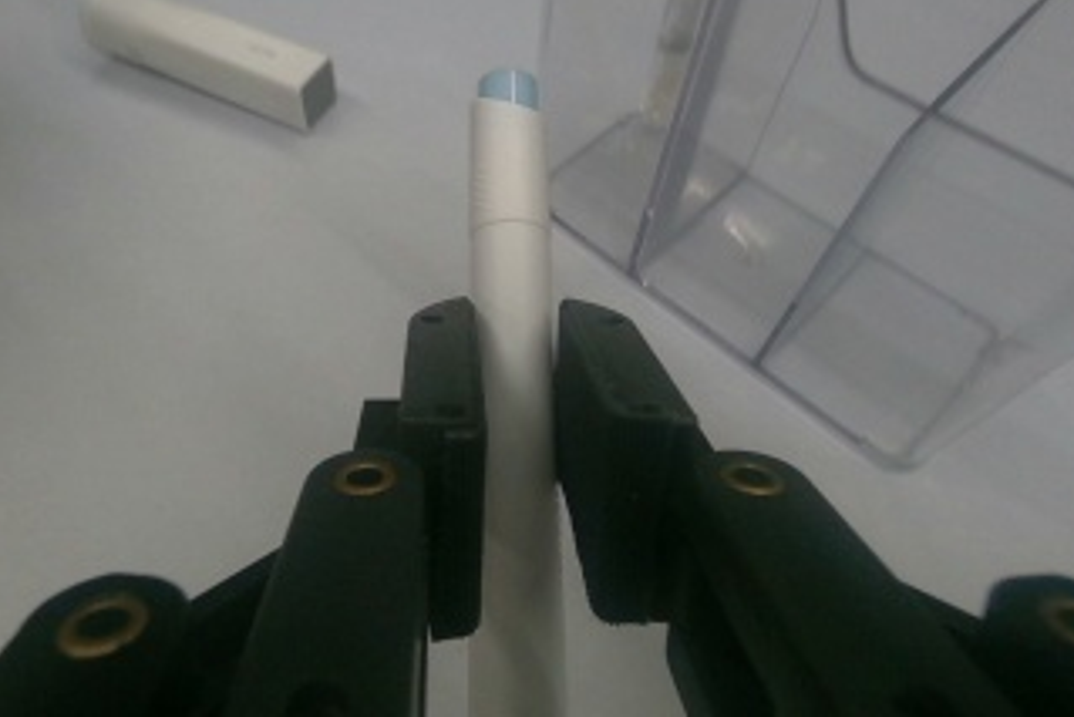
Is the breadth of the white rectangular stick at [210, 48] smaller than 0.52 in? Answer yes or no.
no
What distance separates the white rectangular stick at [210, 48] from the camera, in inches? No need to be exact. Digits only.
9
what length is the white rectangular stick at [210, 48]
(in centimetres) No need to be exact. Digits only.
9
